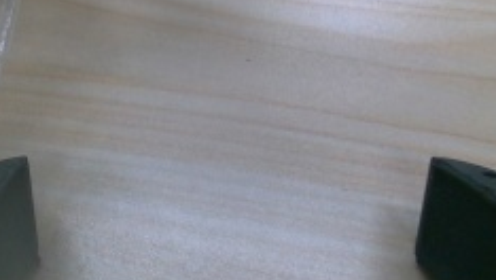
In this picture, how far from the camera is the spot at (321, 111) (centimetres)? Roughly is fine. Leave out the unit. 13
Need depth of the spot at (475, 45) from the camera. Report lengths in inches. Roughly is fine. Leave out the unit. 6
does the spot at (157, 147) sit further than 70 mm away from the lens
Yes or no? yes
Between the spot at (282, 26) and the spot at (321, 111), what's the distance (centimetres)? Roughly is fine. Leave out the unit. 3
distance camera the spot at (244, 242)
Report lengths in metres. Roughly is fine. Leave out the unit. 0.11
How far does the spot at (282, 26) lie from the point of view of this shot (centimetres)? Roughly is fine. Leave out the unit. 15
